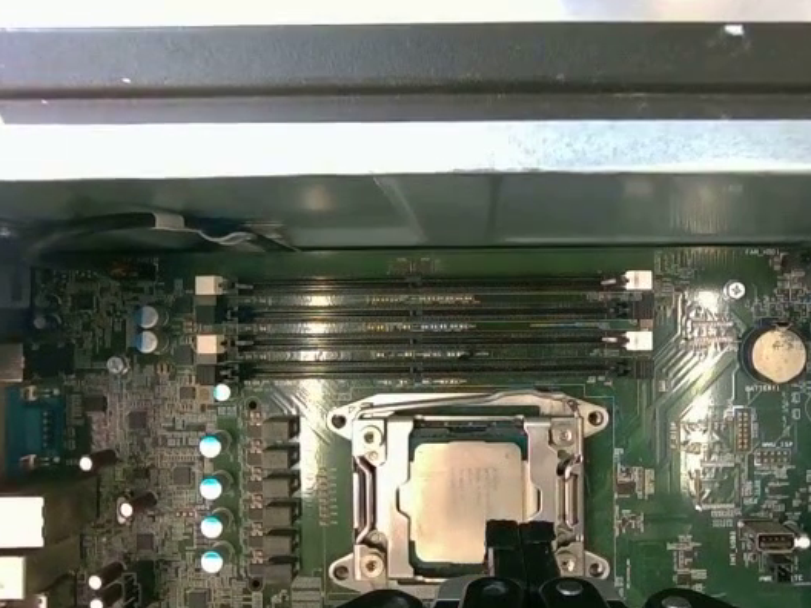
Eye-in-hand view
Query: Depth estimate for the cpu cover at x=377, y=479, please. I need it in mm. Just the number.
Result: 218
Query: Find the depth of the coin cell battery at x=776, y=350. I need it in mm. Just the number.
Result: 220
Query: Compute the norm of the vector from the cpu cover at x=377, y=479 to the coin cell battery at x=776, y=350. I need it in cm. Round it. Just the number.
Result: 15
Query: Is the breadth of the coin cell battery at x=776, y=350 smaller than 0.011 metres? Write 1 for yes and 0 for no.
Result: 0
